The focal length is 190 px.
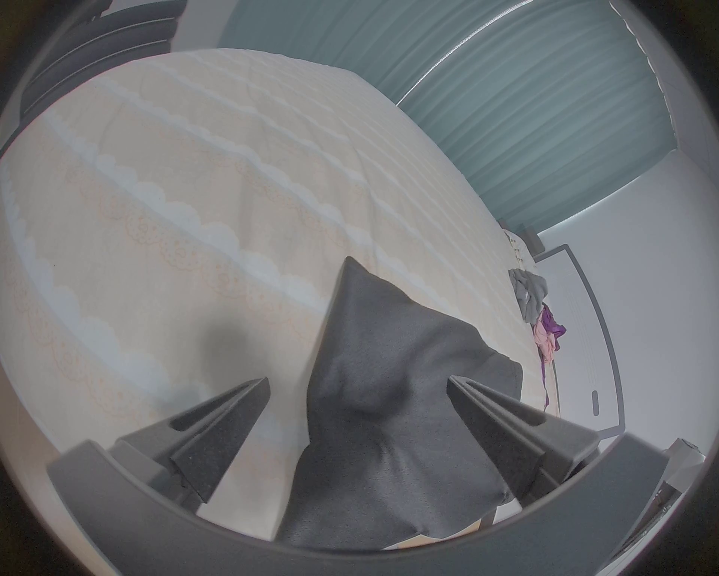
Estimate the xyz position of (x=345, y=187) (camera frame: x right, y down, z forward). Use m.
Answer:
(-0.014, -0.104, 0.187)

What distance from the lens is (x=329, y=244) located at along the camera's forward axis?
0.147m

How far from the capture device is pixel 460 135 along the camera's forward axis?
1084 mm

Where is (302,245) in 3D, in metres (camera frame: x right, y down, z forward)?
(-0.040, -0.029, 0.131)

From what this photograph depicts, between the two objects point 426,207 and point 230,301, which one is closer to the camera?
point 230,301

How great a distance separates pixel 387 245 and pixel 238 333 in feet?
0.505

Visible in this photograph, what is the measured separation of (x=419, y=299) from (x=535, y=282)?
0.715 metres

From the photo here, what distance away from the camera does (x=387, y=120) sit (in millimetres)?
465

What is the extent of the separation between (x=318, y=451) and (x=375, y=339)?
0.072 meters

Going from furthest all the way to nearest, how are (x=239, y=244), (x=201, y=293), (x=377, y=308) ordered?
1. (x=377, y=308)
2. (x=239, y=244)
3. (x=201, y=293)

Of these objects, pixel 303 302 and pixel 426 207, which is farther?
pixel 426 207

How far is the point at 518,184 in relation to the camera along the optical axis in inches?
47.60

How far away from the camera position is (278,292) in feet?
0.355

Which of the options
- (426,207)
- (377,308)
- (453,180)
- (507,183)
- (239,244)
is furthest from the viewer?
(507,183)

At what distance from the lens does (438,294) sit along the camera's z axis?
0.223 metres

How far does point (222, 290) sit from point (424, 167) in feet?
1.698

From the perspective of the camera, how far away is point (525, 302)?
55.7 centimetres

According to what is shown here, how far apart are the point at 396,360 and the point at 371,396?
30 mm

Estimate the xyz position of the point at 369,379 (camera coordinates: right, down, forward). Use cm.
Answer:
(0.6, 5.5, 11.1)

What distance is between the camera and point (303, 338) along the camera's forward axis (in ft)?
0.358

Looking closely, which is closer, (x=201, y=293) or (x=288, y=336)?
(x=201, y=293)

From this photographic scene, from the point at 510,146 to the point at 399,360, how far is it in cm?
179.0

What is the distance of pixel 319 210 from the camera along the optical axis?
0.153 metres
